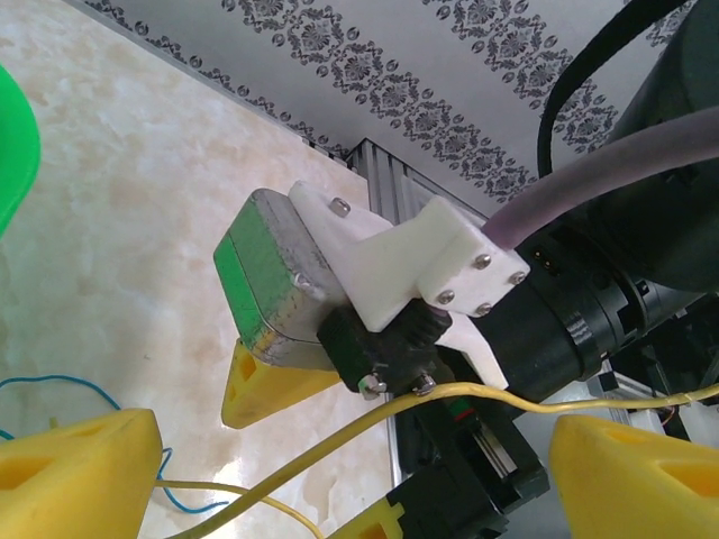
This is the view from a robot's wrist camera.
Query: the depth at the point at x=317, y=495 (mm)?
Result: 310 mm
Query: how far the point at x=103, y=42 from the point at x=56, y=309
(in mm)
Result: 250 mm
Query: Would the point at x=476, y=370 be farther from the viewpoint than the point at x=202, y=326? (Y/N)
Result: N
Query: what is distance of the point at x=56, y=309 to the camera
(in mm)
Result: 256 mm
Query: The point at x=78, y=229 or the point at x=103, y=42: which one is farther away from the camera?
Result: the point at x=103, y=42
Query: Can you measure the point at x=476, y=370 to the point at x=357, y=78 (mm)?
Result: 465 mm
